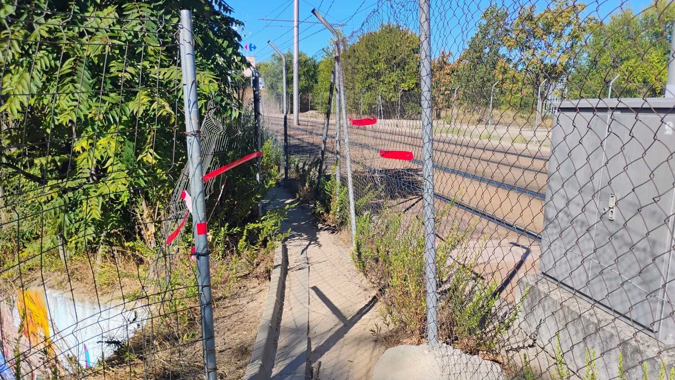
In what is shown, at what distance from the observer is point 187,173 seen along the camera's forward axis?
10.9ft

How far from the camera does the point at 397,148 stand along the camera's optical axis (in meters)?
5.71

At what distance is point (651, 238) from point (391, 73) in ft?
9.79

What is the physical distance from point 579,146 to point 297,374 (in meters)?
2.52

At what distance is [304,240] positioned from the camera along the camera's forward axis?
7.10 m

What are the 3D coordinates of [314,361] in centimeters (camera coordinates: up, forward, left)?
(-140, 389, 19)

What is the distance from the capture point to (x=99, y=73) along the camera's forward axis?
4402 millimetres

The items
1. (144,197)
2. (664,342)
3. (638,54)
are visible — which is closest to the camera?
(638,54)

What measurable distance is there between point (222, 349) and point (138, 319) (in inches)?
42.2

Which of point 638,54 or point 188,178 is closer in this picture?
point 638,54

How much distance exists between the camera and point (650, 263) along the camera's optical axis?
221cm

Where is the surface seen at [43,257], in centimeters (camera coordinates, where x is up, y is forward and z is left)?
(-80, 571, 352)

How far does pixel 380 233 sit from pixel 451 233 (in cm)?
146

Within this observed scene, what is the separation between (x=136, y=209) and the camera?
5.41 meters

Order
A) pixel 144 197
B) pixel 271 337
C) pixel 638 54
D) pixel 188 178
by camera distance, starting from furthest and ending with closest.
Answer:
pixel 144 197
pixel 271 337
pixel 188 178
pixel 638 54

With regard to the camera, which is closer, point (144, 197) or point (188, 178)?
point (188, 178)

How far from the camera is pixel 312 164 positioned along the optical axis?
31.4 ft

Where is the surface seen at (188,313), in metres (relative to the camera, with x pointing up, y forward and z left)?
(-1.06, 4.12, 1.29)

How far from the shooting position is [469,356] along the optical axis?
128 inches

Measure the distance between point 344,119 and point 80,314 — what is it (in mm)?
3887

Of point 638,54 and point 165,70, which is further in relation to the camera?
point 165,70

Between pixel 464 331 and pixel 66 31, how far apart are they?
369 centimetres

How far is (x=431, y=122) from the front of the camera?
3189 millimetres
